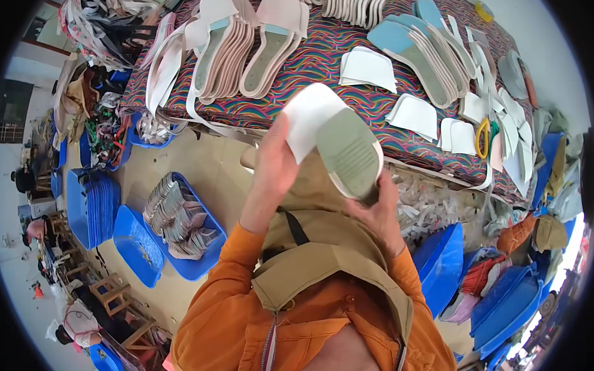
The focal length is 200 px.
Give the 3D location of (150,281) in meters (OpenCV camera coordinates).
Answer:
(-1.346, 0.902, 1.300)

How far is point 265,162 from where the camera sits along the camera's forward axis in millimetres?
275

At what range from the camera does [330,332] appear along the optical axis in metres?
0.154

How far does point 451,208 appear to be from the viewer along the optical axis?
3.330 ft

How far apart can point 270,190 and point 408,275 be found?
0.328 meters

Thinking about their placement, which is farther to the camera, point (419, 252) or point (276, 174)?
point (419, 252)

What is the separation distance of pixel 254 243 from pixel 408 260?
31.2 centimetres

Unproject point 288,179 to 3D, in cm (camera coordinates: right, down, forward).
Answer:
(-1.3, -0.8, 30.3)

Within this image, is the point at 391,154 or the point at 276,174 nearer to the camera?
the point at 276,174

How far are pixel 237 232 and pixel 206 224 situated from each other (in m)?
0.904

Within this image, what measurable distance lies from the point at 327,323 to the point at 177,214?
3.430 ft

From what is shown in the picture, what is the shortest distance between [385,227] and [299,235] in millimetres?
173

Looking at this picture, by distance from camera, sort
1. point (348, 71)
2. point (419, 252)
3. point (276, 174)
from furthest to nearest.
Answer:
point (419, 252) → point (348, 71) → point (276, 174)

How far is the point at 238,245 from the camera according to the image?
1.131 ft

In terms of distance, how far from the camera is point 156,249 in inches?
50.21

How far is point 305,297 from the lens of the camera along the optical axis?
0.709 ft

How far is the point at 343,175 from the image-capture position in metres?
0.265

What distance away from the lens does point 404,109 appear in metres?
0.351

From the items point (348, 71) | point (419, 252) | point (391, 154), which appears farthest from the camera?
point (419, 252)

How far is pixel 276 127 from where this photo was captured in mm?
265

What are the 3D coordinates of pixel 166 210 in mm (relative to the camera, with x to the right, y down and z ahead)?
(-762, 151, 982)

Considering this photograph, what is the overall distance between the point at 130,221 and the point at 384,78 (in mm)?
1960
